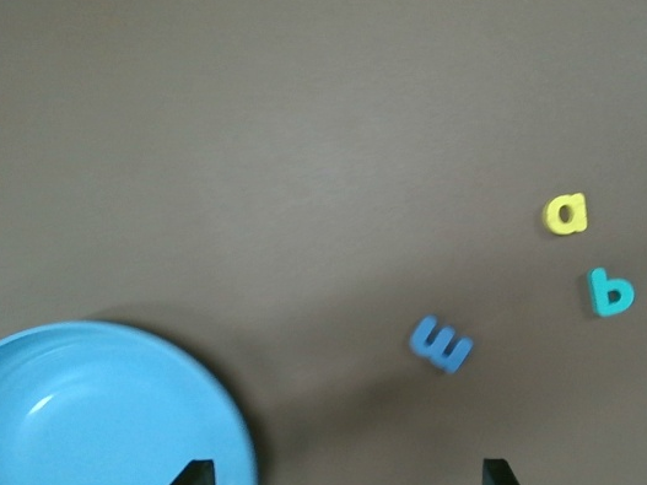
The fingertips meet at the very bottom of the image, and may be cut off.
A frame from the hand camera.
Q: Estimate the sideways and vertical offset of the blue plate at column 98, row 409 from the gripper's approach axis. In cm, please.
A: Move the gripper 16.7cm to the left and 2.4cm down.
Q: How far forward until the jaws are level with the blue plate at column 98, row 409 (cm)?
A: Still 13.2cm.
